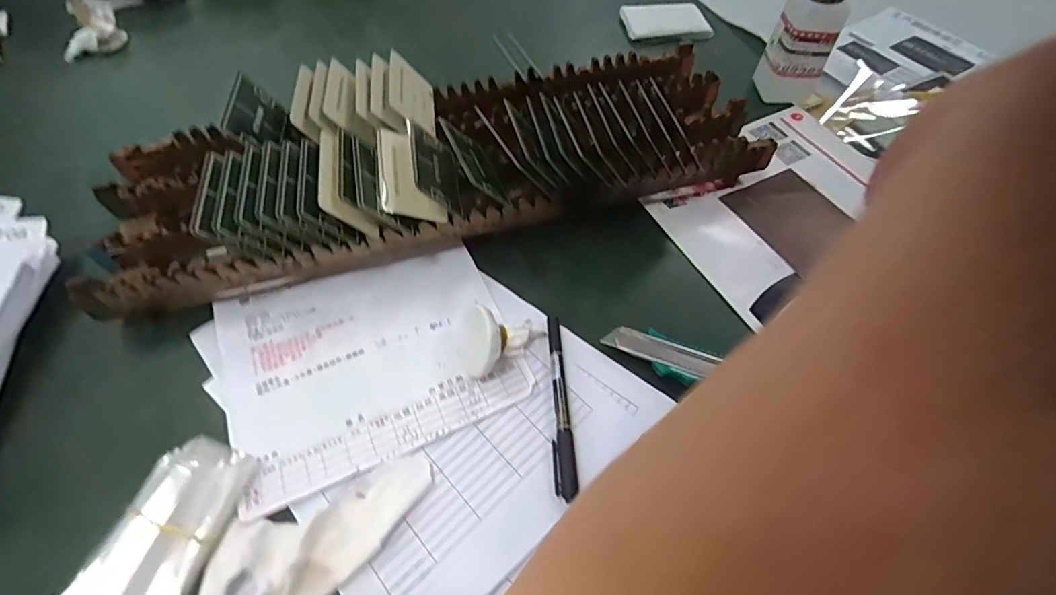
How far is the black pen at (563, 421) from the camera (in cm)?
34.4
